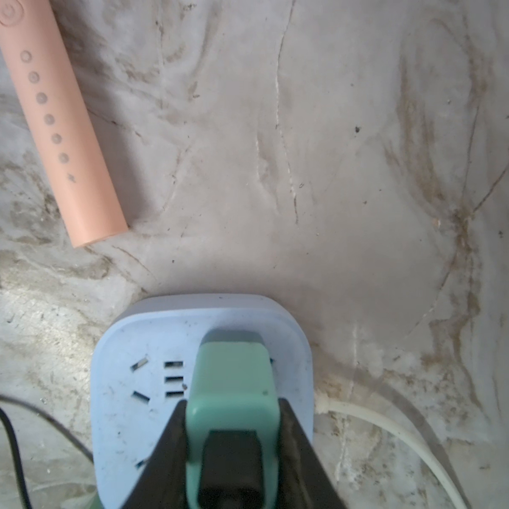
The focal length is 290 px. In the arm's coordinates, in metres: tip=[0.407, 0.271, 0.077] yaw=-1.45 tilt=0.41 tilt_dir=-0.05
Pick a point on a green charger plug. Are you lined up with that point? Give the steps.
Green charger plug: at (233, 387)
Spot straight below the gripper: (227, 348)
Gap right in the picture ~ -0.002 m
Gap up in the picture ~ 0.015 m (measured parallel to the ground, though from here the point appears below the landing spot)
Picture right, in the arm's axes = (cos(yaw), sin(yaw)) = (cos(-1.45), sin(-1.45)) = (0.121, -0.993)
Picture up, in the arm's axes = (-sin(yaw), cos(yaw)) = (0.993, 0.121)
Move = gap right * picture right + gap up * picture up = -0.002 * (0.121, -0.993) + 0.015 * (0.993, 0.121) = (0.015, 0.004) m
New position = tip + move = (0.407, 0.271) + (0.015, 0.004) = (0.422, 0.275) m
Distance to move = sqrt(0.015**2 + 0.004**2) = 0.016 m
Lined up (within 0.02 m)? 0.016 < 0.02, so yes
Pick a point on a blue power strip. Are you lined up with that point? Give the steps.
Blue power strip: at (136, 397)
Spot straight below the gripper: (227, 348)
Gap right in the picture ~ -0.040 m
Gap up in the picture ~ -0.008 m
Picture right, in the arm's axes = (cos(yaw), sin(yaw)) = (cos(-1.45), sin(-1.45)) = (0.121, -0.993)
Picture up, in the arm's axes = (-sin(yaw), cos(yaw)) = (0.993, 0.121)
Move = gap right * picture right + gap up * picture up = -0.040 * (0.121, -0.993) + (-0.008) * (0.993, 0.121) = (-0.013, 0.039) m
New position = tip + move = (0.407, 0.271) + (-0.013, 0.039) = (0.394, 0.310) m
Distance to move = sqrt((-0.013)**2 + 0.039**2) = 0.041 m
Lined up (within 0.02 m)? 0.041 >= 0.02, so no
